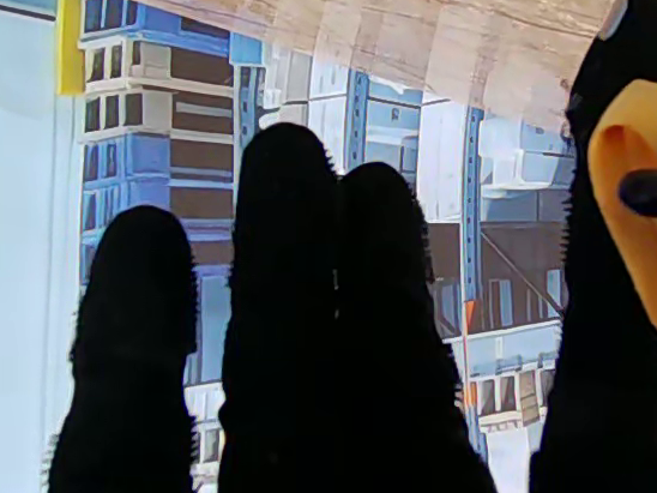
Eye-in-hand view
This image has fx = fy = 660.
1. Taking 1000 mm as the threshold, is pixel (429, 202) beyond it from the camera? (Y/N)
N
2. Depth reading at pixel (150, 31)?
It's 415 mm away.
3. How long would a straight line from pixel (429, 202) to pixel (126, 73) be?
Just about 279 mm.
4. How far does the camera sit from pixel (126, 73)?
It's 406 mm away.
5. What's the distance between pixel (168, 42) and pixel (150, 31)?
About 13 mm.
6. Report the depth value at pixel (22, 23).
Roughly 372 mm.
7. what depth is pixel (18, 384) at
384 mm.
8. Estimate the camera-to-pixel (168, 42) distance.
It's 422 mm away.
